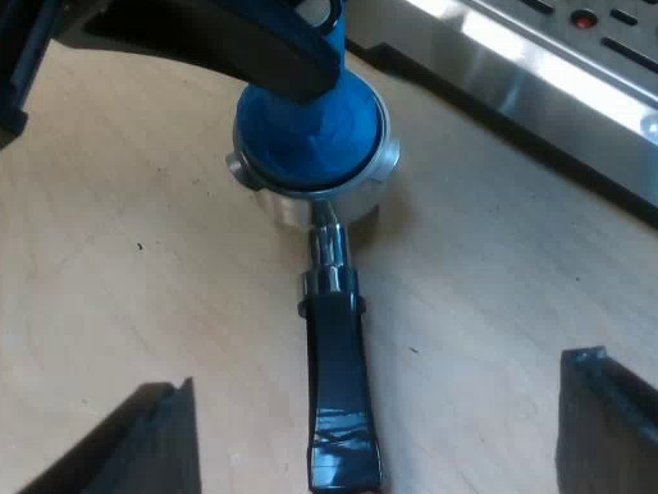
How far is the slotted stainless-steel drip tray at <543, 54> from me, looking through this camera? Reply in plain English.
Measured from the camera, the slotted stainless-steel drip tray at <543, 54> is 31.6 cm away.
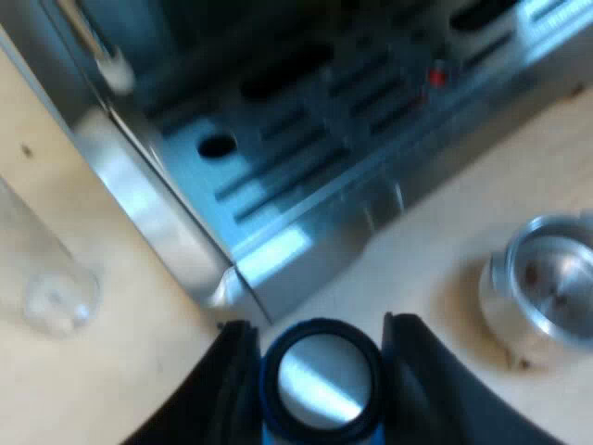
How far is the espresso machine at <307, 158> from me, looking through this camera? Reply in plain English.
Measured from the camera, the espresso machine at <307, 158> is 26.3 cm away.
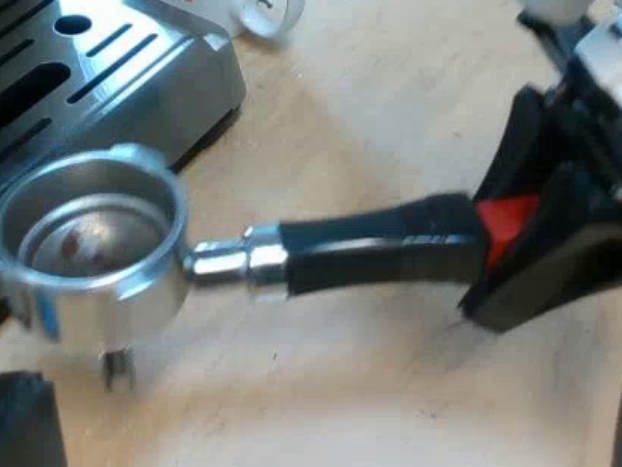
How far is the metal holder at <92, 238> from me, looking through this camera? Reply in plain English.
Measured from the camera, the metal holder at <92, 238> is 30.5 cm away.
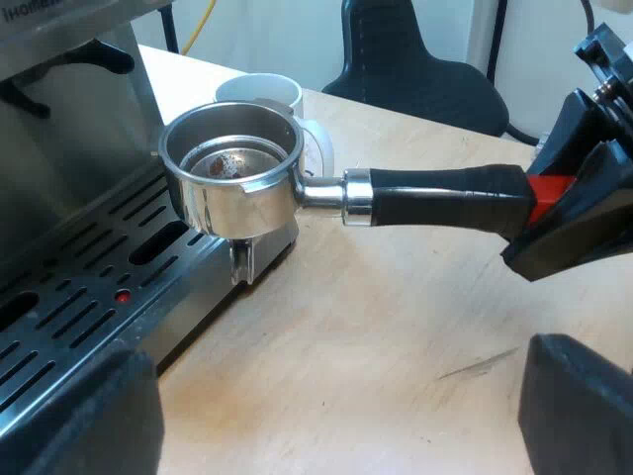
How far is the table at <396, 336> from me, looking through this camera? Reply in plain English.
Measured from the camera, the table at <396, 336> is 45.0 cm away.
